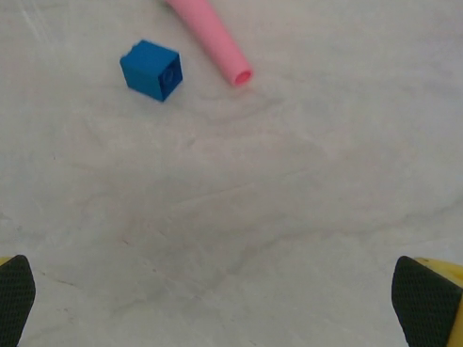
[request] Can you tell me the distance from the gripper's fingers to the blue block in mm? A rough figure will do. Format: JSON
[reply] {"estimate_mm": 224}
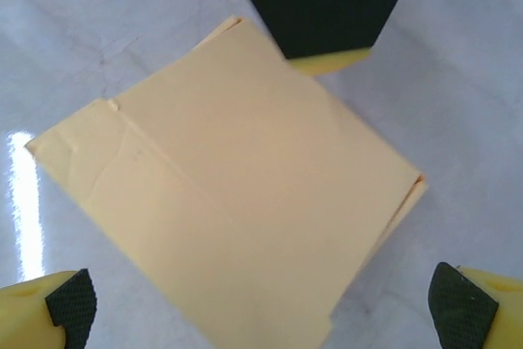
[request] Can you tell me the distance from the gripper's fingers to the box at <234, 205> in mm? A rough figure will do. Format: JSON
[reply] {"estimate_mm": 81}
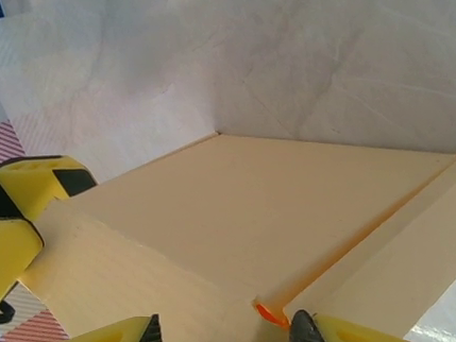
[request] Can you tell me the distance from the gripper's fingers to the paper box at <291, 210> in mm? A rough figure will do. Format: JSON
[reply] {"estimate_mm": 58}
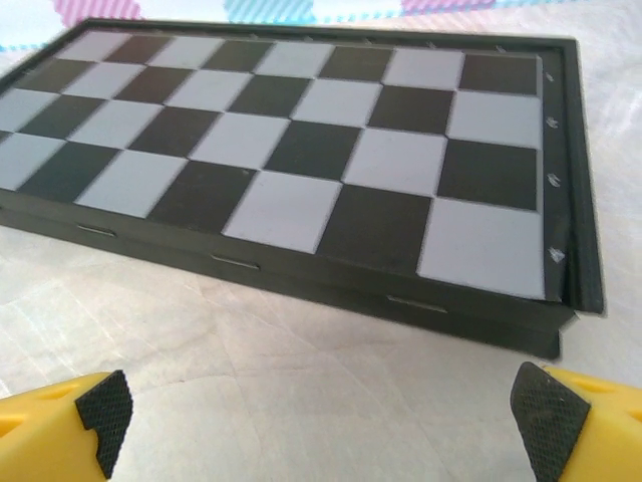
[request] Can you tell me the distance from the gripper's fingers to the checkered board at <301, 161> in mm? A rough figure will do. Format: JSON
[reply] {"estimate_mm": 119}
